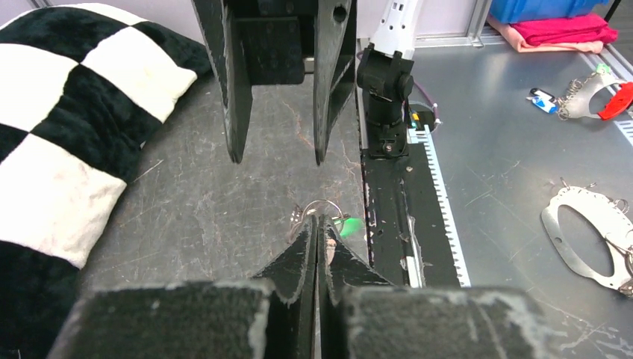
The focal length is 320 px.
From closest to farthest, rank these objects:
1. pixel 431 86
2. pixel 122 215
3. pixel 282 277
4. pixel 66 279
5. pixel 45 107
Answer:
pixel 282 277
pixel 66 279
pixel 45 107
pixel 122 215
pixel 431 86

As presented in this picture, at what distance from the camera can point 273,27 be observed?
20.8 centimetres

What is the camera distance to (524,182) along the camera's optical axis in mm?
520

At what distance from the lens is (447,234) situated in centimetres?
47.3

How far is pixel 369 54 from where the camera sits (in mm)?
510

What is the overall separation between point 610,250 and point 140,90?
769mm

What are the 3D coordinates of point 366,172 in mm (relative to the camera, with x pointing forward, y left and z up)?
(555, -76, 14)

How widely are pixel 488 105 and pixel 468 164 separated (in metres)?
0.170

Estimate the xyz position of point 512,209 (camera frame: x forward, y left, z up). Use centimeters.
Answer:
(49.1, -29.2, -4.4)

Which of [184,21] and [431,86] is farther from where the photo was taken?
[184,21]

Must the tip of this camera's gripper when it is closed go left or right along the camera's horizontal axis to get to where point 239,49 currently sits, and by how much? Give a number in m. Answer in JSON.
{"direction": "left", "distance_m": 0.050}

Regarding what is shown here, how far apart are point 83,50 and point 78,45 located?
1.4 cm

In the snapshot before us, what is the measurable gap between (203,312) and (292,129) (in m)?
0.612

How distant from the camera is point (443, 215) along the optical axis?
0.493 m

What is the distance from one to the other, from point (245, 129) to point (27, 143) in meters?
0.409

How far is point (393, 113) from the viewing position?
574 millimetres

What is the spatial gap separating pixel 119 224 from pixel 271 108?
351 mm

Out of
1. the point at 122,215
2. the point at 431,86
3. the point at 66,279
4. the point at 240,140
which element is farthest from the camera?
the point at 431,86

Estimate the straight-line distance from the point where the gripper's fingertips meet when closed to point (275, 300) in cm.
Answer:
10.9

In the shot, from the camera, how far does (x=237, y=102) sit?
190 mm

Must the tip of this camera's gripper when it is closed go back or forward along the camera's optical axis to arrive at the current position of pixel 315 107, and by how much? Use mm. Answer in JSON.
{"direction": "forward", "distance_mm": 32}

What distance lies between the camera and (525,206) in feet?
1.615

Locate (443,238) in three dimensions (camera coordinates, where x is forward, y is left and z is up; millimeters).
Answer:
(465, -177, -84)

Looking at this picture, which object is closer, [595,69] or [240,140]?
[240,140]

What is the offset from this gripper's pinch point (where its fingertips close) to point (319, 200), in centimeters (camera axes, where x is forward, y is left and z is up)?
(37.5, 0.1, -1.4)

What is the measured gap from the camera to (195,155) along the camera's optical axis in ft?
1.978
